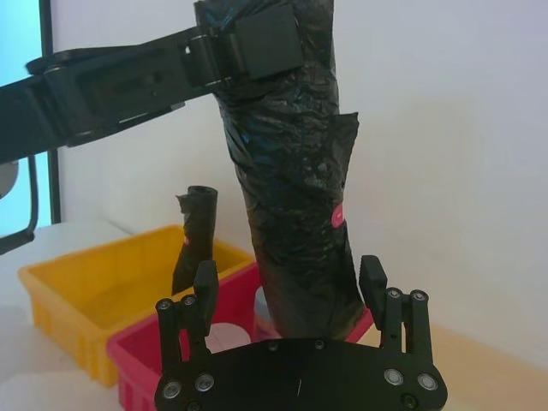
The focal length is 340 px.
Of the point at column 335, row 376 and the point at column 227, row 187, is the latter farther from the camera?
yep

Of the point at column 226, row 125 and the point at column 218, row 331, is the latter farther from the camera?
yep

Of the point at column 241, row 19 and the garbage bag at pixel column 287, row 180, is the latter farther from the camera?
yep

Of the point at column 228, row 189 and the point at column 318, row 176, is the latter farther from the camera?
nope

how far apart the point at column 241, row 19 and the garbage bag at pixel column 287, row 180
5.4 centimetres

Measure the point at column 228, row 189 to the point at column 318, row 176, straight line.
39.1 centimetres

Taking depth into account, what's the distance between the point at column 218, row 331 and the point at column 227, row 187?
24.6 centimetres

